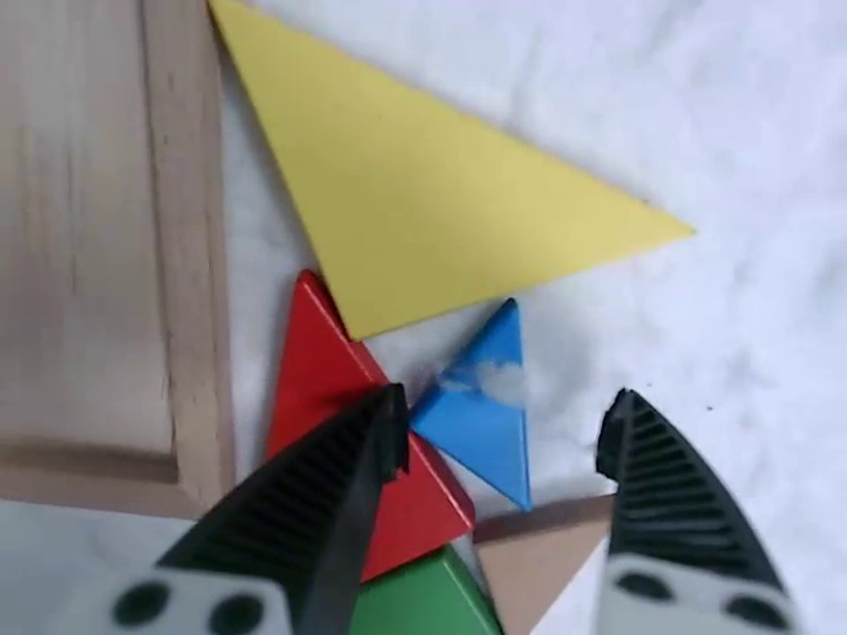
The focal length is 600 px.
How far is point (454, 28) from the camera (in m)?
0.111
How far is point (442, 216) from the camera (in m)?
0.112
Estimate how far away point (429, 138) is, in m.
0.108
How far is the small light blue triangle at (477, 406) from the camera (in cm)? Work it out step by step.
Actual size ≈ 2.4 cm
Edges: (411, 410), (525, 404)
Size in pixels = √((525 - 411)² + (410 - 404)²) = 114 px
Depth = focal length · actual size / size in pixels = 600 · 2.4 / 114 = 12.6 cm
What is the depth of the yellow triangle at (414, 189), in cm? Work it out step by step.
Actual size ≈ 4.7 cm
Edges: (347, 327), (455, 108)
Size in pixels = √((455 - 347)² + (327 - 108)²) = 244 px
Depth = focal length · actual size / size in pixels = 600 · 4.7 / 244 = 11.6 cm
